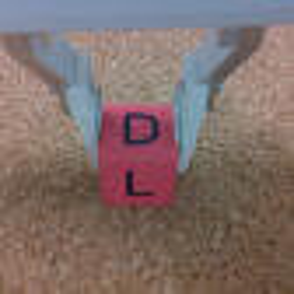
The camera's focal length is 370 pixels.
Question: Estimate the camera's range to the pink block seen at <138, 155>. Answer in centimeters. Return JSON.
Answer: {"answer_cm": 15.9}

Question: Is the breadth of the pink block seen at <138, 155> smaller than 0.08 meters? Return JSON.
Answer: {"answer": true}

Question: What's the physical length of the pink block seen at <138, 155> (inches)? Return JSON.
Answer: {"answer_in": 1.9}

